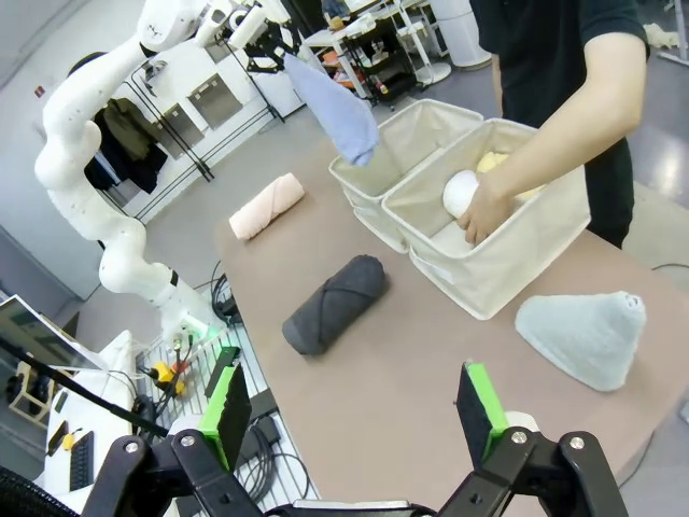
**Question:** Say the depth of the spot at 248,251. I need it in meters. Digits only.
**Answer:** 1.023

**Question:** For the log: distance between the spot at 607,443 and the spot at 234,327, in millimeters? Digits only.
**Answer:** 959

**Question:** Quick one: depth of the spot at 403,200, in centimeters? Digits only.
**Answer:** 65.5

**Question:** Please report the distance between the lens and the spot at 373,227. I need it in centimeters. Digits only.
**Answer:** 81.6

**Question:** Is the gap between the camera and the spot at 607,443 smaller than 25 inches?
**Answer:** Yes

